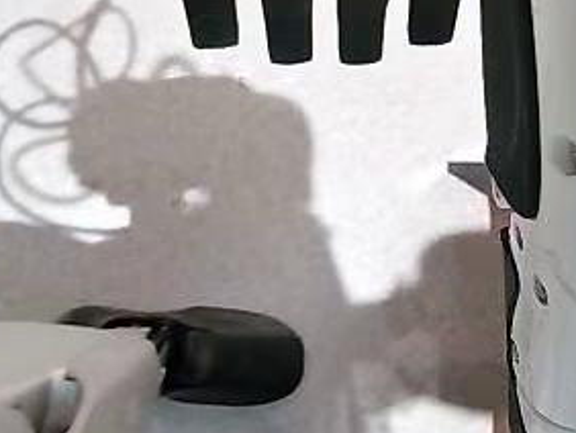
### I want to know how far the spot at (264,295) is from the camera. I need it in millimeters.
530 mm

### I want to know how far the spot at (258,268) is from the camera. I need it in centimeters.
53.1 cm

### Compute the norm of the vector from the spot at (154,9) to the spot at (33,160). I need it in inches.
6.0 in

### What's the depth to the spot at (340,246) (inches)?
21.4 in

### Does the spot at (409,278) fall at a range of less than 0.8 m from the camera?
yes

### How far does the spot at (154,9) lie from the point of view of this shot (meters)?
0.534 m

